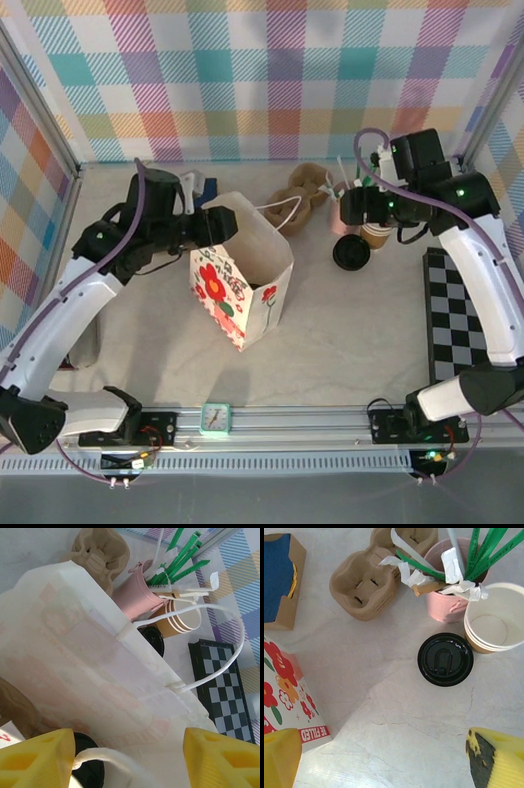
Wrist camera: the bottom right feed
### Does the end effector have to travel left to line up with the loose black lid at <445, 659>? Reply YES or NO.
NO.

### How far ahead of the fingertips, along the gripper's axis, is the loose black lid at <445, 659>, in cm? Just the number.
26.2

